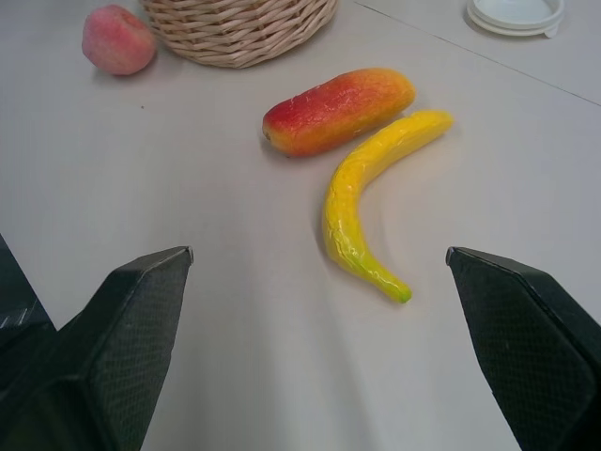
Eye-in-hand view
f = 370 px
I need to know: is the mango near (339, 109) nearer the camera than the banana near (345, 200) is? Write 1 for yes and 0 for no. 0
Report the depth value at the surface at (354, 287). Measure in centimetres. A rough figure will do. 22 centimetres
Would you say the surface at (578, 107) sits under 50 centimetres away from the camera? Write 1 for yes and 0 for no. 1
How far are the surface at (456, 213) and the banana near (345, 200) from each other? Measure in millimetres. 78 millimetres
